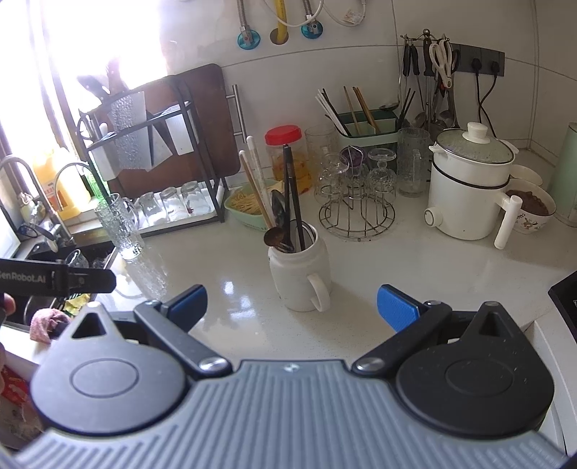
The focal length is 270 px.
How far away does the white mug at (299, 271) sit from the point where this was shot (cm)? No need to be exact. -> Around 35cm
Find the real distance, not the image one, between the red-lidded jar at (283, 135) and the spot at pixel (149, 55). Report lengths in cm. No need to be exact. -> Around 44cm
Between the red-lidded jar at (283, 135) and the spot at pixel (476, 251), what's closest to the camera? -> The spot at pixel (476, 251)
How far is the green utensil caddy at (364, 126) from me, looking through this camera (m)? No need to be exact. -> Around 0.63m
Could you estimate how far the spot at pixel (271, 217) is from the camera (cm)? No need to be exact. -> Around 36cm
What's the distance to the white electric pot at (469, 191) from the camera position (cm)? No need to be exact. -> Around 39cm
